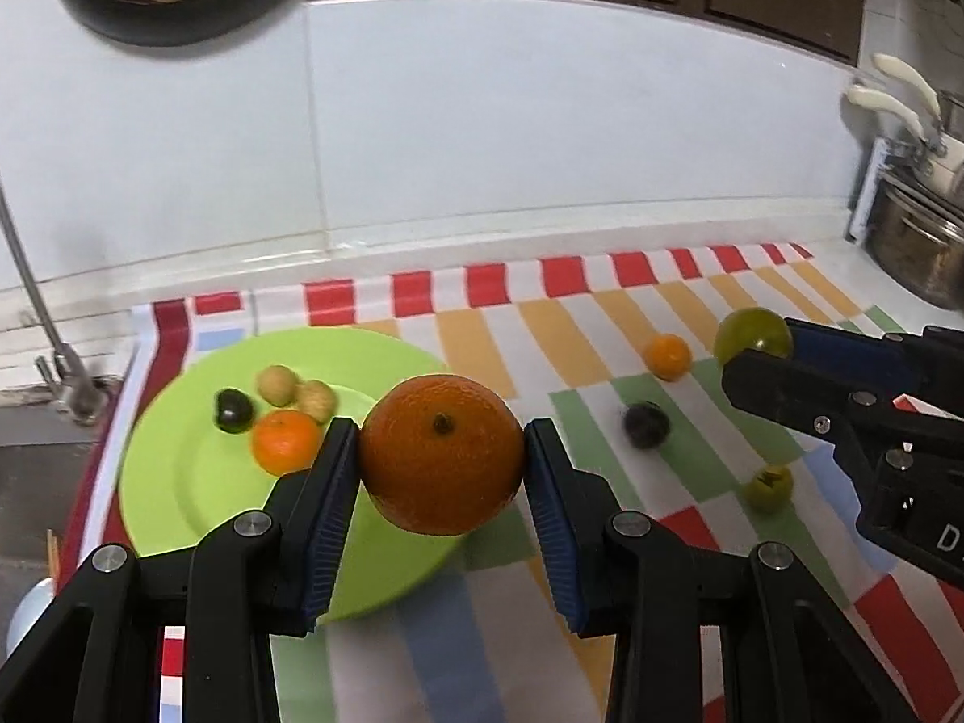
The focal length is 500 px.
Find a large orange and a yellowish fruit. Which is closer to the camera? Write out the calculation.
Large orange: pixel (439, 439), depth ≈ 9.5 cm
Yellowish fruit: pixel (278, 384), depth ≈ 30.1 cm
Depths: 9.5 < 30.1
Answer: large orange
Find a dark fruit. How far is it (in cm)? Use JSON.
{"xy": [233, 410], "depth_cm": 28.0}
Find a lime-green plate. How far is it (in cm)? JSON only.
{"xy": [188, 476], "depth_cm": 25.5}
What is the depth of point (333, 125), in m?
0.35
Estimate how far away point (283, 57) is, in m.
0.31
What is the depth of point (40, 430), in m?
0.30
